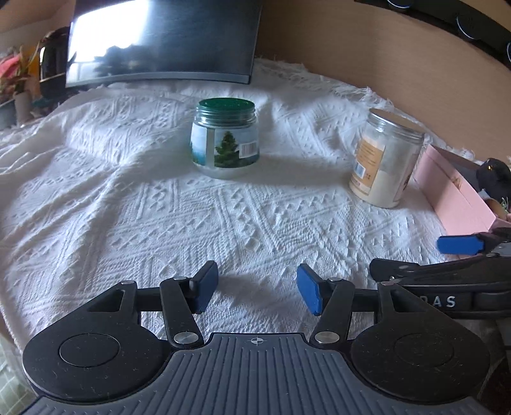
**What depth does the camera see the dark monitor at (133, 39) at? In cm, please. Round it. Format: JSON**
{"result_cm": 39}

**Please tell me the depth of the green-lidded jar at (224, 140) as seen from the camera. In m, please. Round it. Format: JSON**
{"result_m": 0.23}

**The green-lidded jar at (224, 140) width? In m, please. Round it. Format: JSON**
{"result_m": 0.08}

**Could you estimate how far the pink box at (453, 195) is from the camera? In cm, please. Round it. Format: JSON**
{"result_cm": 22}

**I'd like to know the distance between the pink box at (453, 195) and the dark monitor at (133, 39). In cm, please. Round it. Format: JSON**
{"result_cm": 67}

